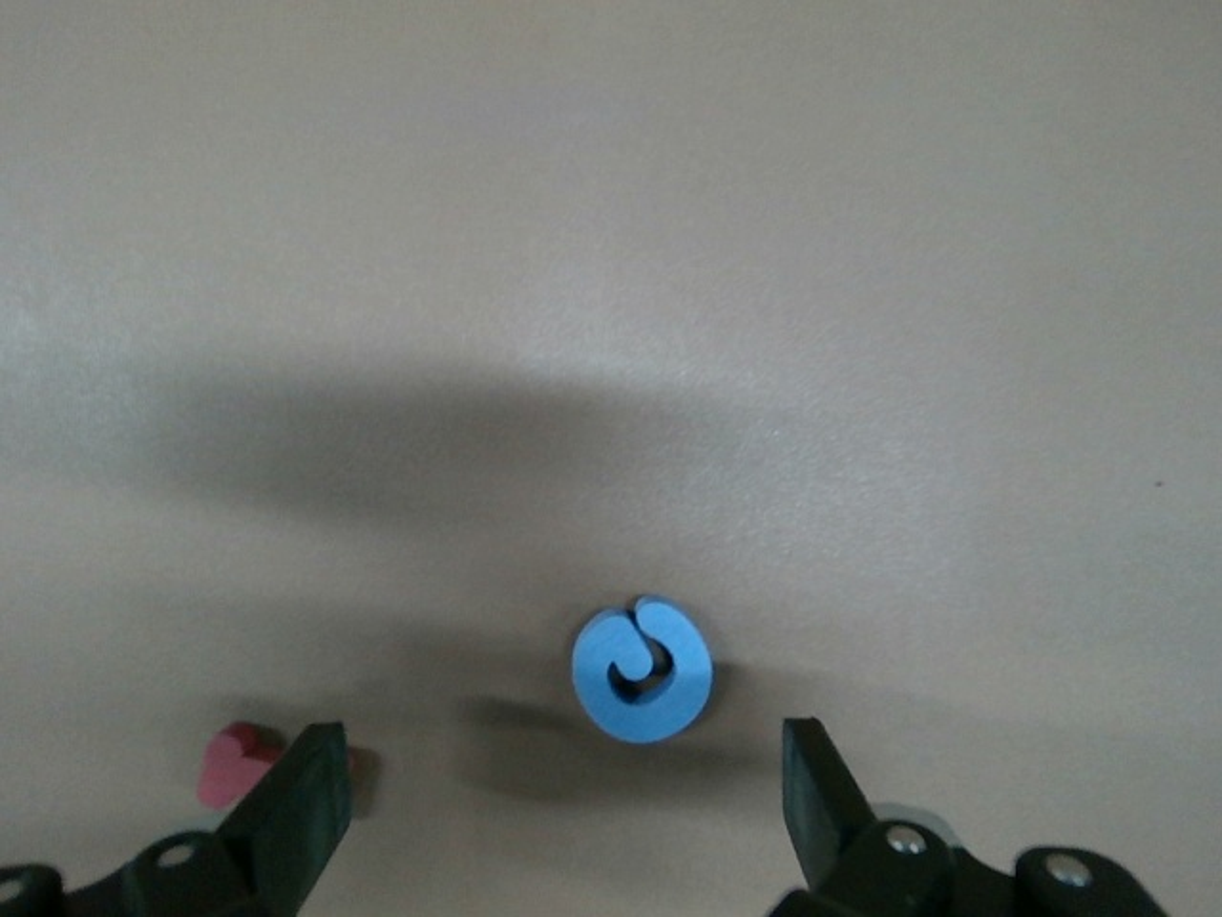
Q1. If this photo were printed on thin paper and viewed from the printed side, on which side would the small dark red letter at pixel (237, 763) be: right or left?
a. left b. right
A1. a. left

Q2. Sharing only one half of the picture, right or left, which half would mostly leave out the small dark red letter at pixel (237, 763)?
a. left b. right
A2. b. right

